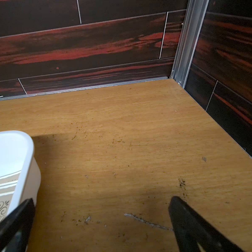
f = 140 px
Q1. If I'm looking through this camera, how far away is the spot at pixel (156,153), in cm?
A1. That's 24.7 cm.

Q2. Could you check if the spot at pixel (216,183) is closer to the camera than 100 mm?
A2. Nope.

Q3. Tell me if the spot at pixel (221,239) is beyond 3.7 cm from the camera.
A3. Yep.

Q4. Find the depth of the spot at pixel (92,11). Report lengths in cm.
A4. The camera is 32.6 cm from the spot at pixel (92,11).

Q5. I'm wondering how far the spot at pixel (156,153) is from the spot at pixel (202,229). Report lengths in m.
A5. Just about 0.172 m.

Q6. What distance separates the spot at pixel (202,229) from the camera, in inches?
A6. About 3.0 in from the camera.

